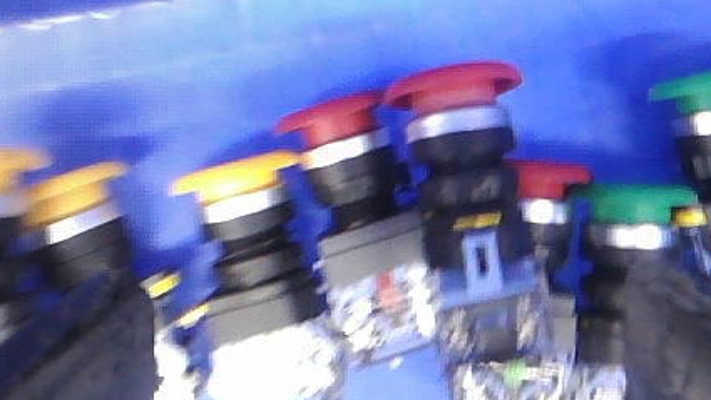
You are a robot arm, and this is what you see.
**If the yellow button at x=67, y=194 and the red button at x=472, y=82 got mixed up and traded places, where would the red button at x=472, y=82 sit relative to the yellow button at x=67, y=194 afterward, right or left?**
Left.

**One statement says the red button at x=472, y=82 is right of the image centre; another says it is left. Which should be rejected, the second or the first?**
The second.

**In a top-to-bottom list of what's in the photo, would the yellow button at x=67, y=194 be placed after the red button at x=472, y=82?**
Yes.

**If the robot kept only the right half of the image, would the yellow button at x=67, y=194 still be visible?**
No.

